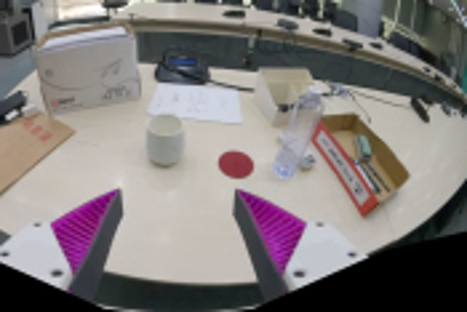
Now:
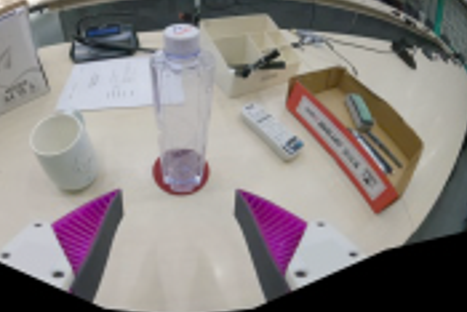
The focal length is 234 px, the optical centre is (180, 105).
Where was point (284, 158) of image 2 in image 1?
[301, 167]
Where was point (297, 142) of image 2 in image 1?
[311, 158]
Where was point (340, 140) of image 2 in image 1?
[342, 161]
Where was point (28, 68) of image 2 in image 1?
[128, 77]
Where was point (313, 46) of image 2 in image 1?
[340, 96]
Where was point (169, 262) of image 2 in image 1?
[223, 214]
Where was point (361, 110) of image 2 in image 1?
[364, 147]
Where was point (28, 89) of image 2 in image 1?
[124, 93]
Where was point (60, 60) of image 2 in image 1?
[147, 76]
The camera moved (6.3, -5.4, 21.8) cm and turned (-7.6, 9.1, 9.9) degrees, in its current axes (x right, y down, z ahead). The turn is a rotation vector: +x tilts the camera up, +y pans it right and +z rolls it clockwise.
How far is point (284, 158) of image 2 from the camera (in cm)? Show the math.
Same point in image 1: (301, 167)
Lens distortion: too large to triangulate
Estimated depth: about 37.2 cm
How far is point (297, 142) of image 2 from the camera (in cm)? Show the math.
Same point in image 1: (311, 158)
Lens distortion: too large to triangulate
Estimated depth: about 37.3 cm
